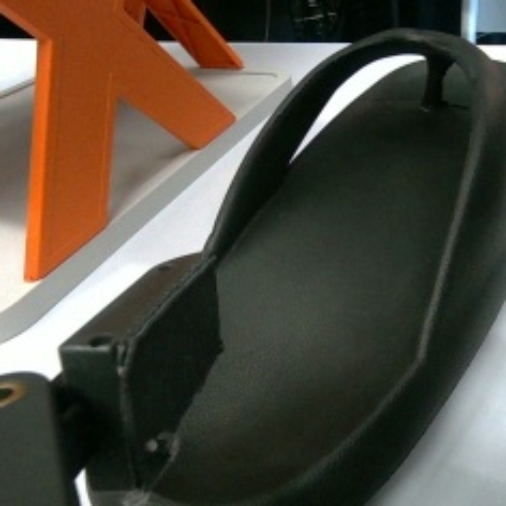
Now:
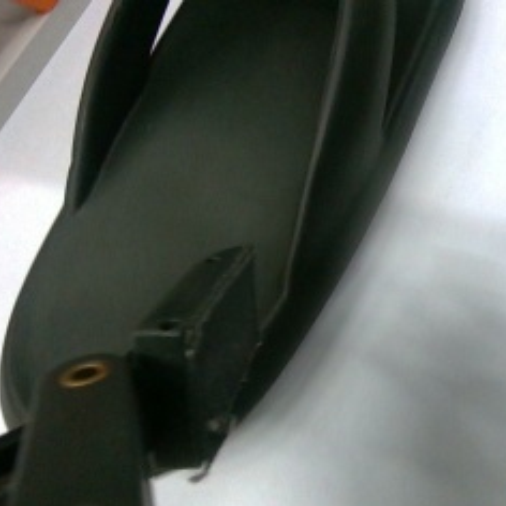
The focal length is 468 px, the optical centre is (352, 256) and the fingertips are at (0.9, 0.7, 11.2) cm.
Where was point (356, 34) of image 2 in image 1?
[491, 130]
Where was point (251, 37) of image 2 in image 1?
[377, 160]
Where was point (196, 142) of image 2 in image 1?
[322, 232]
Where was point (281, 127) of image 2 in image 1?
[405, 226]
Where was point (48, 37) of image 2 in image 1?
[193, 168]
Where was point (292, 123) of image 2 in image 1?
[415, 224]
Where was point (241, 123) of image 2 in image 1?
[366, 220]
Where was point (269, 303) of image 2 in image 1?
[402, 366]
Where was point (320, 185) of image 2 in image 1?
[458, 252]
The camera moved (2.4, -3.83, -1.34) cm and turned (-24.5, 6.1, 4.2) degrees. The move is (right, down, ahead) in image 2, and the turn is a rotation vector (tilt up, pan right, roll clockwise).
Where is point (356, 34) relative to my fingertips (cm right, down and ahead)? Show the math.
In image 1: (491, 130)
Lens distortion: small
Corrected for the turn = (491, 130) rotated by (24.5, -6.1, -4.2) degrees = (445, -134)
Disparity in y = -134 - 34 = -168 px
Pixels from centre = -134 - 256 = -390 px
Depth = (focal length × move down - pixels from centre × move ahead) / disparity = (468 × (-3.83) - (-390) × (-1.34)) / (-168) = (-1792.44 - 522.6) / (-168) = -2315.04 / (-168) = 13.8 cm
Right of the camera = (x - centre x) × depth / focal length = (356 - 352) × 13.8 / 468 = 0.1 cm
Down from the camera = (y - centre y) × depth / focal length = (34 - 256) × 13.8 / 468 = -6.5 cm
Offset = (right, down, depth) - fingertips = (0.1, -6.5, 13.8) - (0.9, 0.7, 11.2) = (-0.8, -7.2, 2.6) cm
If I closed now, would that point be between the fingertips? no
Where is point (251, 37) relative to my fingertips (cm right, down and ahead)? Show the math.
In image 1: (377, 160)
Lens distortion: small
Corrected for the turn = (377, 160) rotated by (24.5, -6.1, -4.2) degrees = (309, -85)
Disparity in y = -85 - 37 = -122 px
Pixels from centre = -85 - 256 = -341 px
Depth = (focal length × move down - pixels from centre × move ahead) / disparity = (468 × (-3.83) - (-341) × (-1.34)) / (-122) = (-1792.44 - 456.94) / (-122) = -2249.38 / (-122) = 18.4 cm
Right of the camera = (x - centre x) × depth / focal length = (251 - 352) × 18.4 / 468 = -4.0 cm
Down from the camera = (y - centre y) × depth / focal length = (37 - 256) × 18.4 / 468 = -8.6 cm
Offset = (right, down, depth) - fingertips = (-4.0, -8.6, 18.4) - (0.9, 0.7, 11.2) = (-4.9, -9.3, 7.2) cm
If I closed now, would that point be between the fingertips? no
